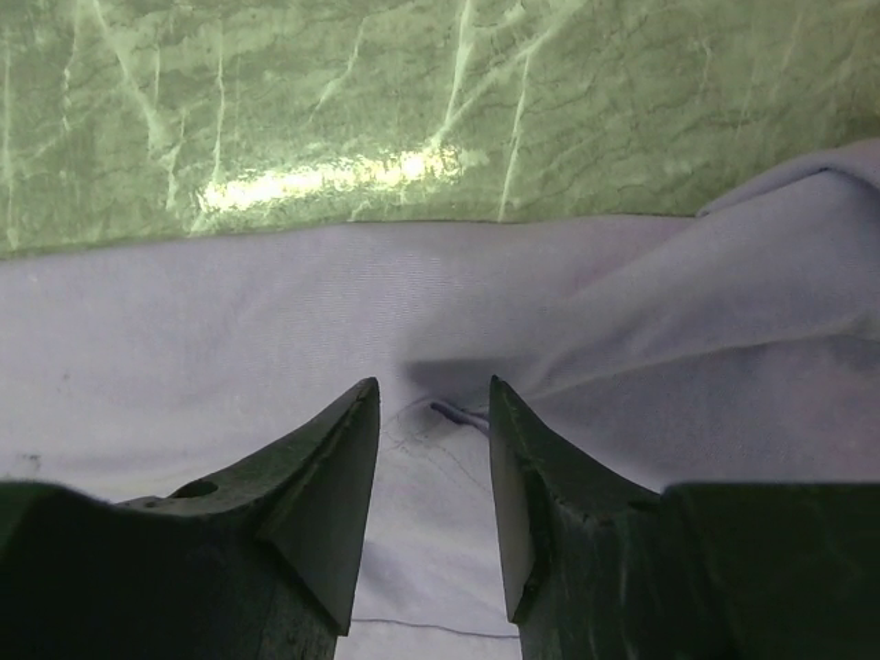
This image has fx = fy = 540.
In the pointing direction, the distance still to close between the jaws and the lavender cloth located at (206, 330) is four centimetres.
In the left-right direction, the lavender cloth located at (206, 330) is displaced from the claw by eight centimetres to the left.
